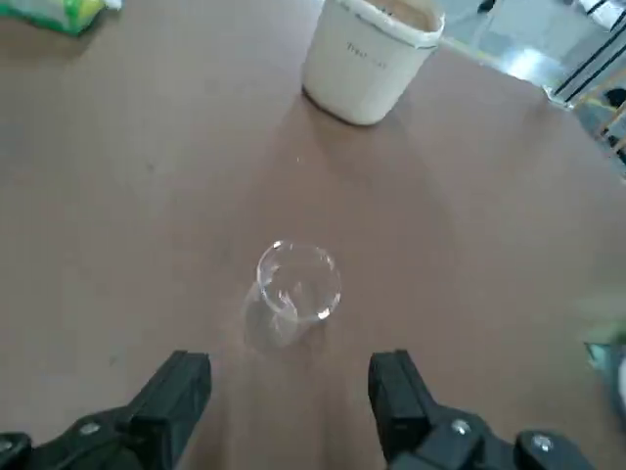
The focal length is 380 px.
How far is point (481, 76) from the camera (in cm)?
72.5
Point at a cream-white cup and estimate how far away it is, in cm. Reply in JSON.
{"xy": [368, 64], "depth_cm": 41.0}
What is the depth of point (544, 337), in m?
0.41
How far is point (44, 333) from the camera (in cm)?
24.5
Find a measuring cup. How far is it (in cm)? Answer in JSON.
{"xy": [294, 294], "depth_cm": 32.7}
